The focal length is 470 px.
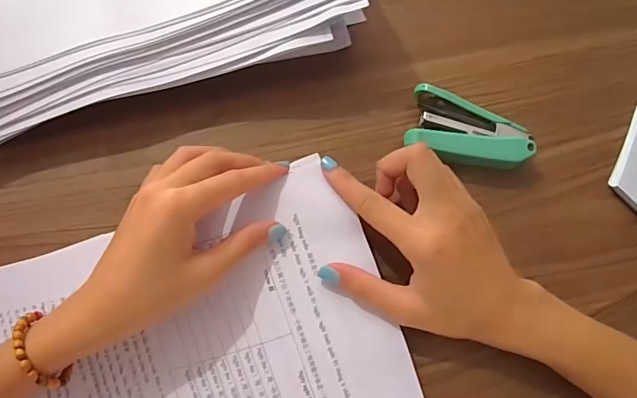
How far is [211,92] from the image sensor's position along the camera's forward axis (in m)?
0.319

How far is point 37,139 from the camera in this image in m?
0.297

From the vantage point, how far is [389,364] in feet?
0.868

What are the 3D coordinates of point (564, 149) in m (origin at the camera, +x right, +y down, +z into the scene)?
(0.187, -0.032, 0.318)

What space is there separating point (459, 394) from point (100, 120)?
30.6 centimetres

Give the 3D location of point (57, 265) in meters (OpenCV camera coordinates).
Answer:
(-0.164, 0.047, 0.265)

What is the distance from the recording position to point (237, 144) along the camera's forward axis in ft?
1.023

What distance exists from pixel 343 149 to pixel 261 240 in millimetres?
87

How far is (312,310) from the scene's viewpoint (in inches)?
10.60

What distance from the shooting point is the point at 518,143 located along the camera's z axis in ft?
0.980

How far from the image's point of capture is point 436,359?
0.920 ft

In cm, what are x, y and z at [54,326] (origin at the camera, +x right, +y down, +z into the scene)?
(-13.9, 7.3, 22.0)

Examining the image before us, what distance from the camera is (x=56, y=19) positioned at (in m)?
0.277

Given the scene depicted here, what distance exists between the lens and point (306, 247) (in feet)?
0.915

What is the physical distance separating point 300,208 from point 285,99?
0.086 m

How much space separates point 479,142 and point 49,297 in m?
0.296
